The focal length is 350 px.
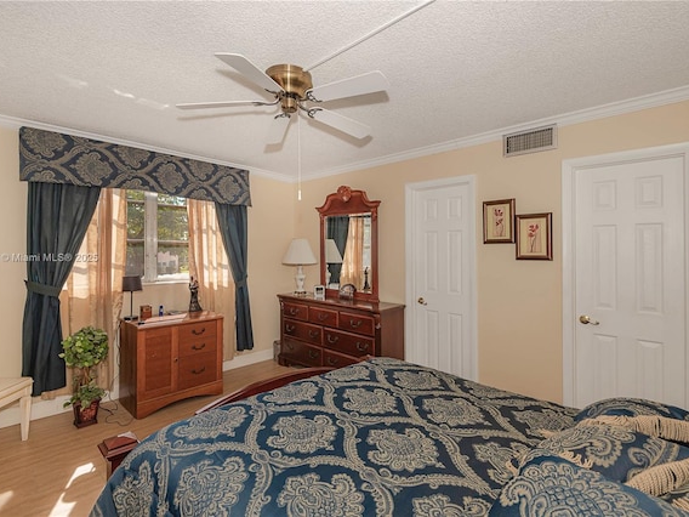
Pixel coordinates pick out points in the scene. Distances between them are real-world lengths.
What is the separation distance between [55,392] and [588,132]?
5.05 m

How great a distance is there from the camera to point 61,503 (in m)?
2.03

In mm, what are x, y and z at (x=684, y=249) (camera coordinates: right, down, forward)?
(2338, -63, 2516)

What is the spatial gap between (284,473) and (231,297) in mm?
3439

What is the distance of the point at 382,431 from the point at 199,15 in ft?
6.58

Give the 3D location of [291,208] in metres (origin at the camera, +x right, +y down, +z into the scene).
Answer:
(-0.77, -0.73, 5.09)

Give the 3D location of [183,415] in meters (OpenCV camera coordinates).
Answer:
(-1.46, 1.43, 3.14)

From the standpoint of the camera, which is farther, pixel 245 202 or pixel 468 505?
pixel 245 202

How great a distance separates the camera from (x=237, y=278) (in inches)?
172

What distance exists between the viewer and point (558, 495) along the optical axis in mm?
772

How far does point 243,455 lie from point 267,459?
0.09 m

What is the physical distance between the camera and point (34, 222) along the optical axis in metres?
2.93

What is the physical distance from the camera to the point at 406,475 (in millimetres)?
1157

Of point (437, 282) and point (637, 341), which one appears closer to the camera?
point (637, 341)

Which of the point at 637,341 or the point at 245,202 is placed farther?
the point at 245,202

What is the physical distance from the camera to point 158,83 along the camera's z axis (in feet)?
7.29

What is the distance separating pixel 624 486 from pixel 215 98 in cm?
276

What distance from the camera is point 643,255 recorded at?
2.67 meters

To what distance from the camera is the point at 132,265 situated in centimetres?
358

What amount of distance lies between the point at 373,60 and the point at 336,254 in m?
2.79

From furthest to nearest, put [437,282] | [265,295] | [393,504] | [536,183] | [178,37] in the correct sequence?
[265,295]
[437,282]
[536,183]
[178,37]
[393,504]

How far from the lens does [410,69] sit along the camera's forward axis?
2.12 m

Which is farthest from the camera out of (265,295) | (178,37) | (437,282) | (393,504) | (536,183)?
(265,295)
